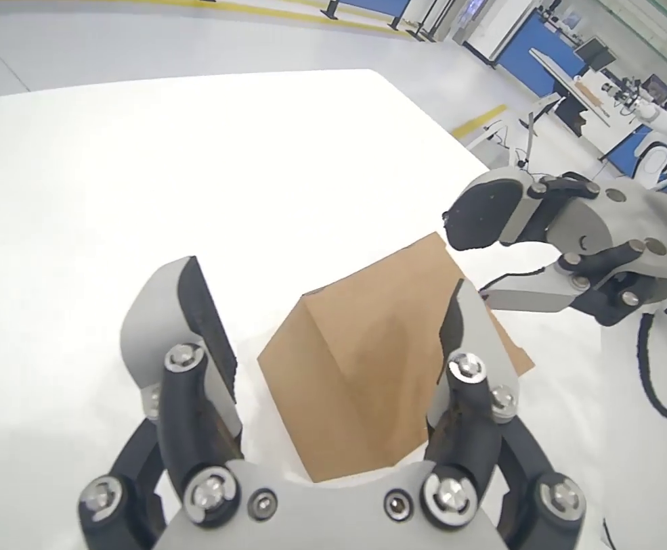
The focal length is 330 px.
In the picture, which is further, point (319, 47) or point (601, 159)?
point (601, 159)

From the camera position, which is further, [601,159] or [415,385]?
[601,159]

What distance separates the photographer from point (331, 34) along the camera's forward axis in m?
2.59

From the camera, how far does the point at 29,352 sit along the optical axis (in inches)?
6.06

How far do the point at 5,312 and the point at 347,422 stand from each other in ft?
0.60

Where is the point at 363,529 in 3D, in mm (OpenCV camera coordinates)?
(5, 43, 53)

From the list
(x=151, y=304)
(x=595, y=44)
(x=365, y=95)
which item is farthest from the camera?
(x=595, y=44)

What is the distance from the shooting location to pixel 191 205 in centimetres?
25.1

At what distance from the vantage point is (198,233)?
0.788ft

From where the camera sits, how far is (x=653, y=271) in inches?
6.23

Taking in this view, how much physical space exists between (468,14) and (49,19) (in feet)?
17.02

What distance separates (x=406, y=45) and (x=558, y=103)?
225.1 cm

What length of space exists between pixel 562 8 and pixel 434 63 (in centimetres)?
250.5

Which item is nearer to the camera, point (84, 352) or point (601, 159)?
point (84, 352)

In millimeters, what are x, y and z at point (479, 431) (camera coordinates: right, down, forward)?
(32, 35, 70)

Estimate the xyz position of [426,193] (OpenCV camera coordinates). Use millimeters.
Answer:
(127, -112, 444)

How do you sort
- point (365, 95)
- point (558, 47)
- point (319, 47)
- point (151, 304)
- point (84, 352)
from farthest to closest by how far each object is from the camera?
point (558, 47)
point (319, 47)
point (365, 95)
point (84, 352)
point (151, 304)

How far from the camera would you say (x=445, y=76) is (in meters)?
3.45

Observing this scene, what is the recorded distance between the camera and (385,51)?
3.00 metres

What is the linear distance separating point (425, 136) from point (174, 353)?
584mm

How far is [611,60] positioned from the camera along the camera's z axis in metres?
3.38

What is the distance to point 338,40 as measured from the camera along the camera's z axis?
257.8 cm

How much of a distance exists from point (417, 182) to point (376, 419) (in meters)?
0.38
